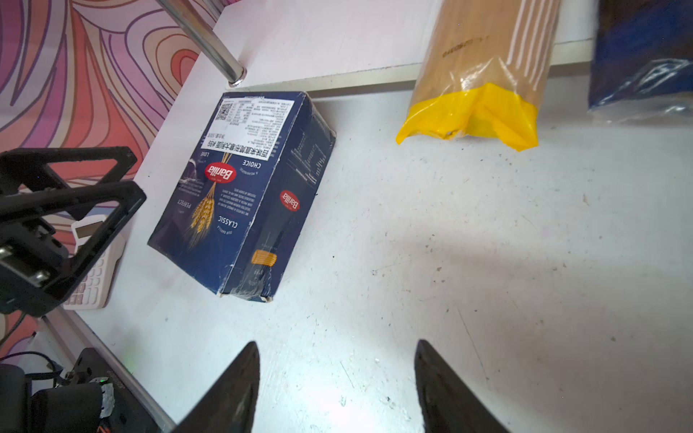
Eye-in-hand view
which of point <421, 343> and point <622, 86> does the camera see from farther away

Farther: point <622, 86>

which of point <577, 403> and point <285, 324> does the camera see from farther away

Farther: point <285, 324>

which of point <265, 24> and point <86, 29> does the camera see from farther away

Farther: point <86, 29>

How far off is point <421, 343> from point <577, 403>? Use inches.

I'd say 5.6 inches.

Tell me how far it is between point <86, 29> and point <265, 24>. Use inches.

Around 15.3 inches, point to point.

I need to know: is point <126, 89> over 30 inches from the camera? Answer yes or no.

No.

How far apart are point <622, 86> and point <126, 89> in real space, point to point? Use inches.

Just about 29.1 inches.

